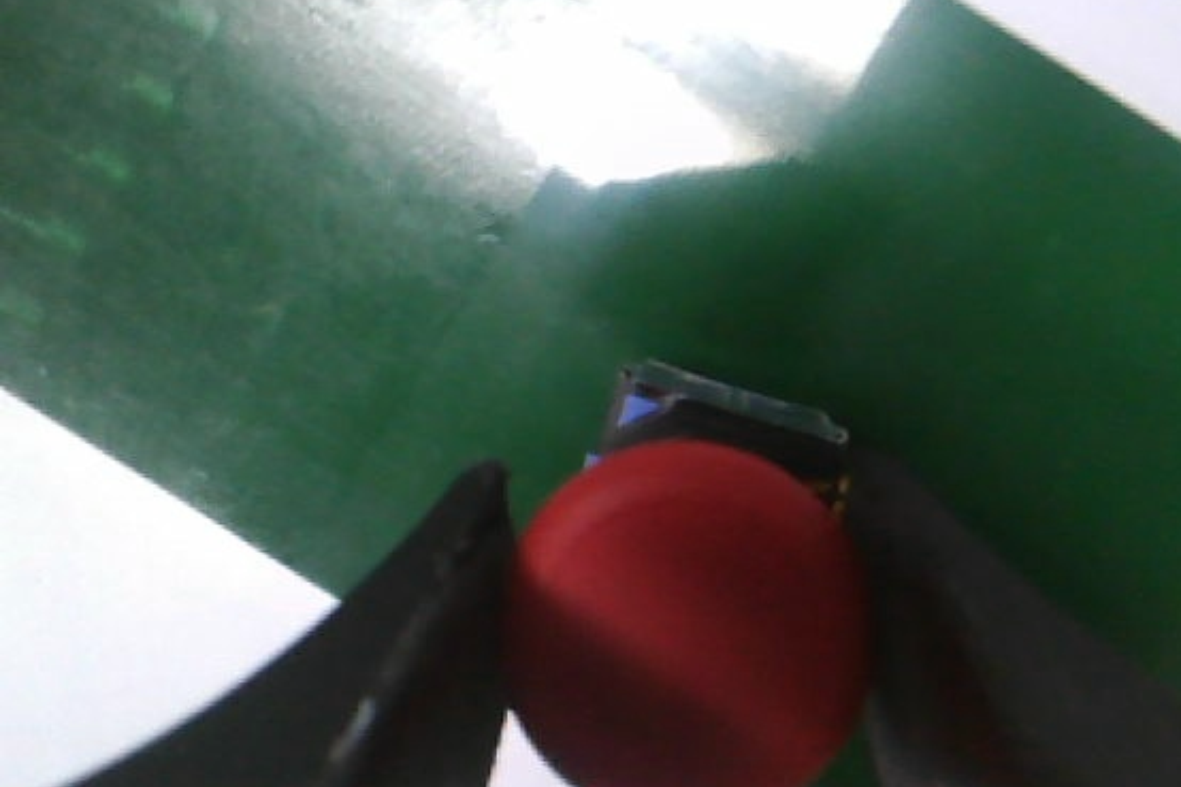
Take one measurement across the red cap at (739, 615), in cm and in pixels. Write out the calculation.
Actual size ≈ 3.2 cm
Edge pixels: (508, 615), (866, 615)
Apparent size = 866 - 508 = 358 px
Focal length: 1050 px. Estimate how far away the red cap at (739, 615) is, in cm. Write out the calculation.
Depth = focal length × actual size / apparent size = 1050 × 3.2 / 358 = 9.4 cm
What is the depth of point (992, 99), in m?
0.181
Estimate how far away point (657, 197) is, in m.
0.184
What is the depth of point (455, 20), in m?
0.184
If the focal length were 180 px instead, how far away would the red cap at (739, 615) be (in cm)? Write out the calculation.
Depth = focal length × actual size / apparent size = 180 × 3.2 / 358 = 1.6 cm
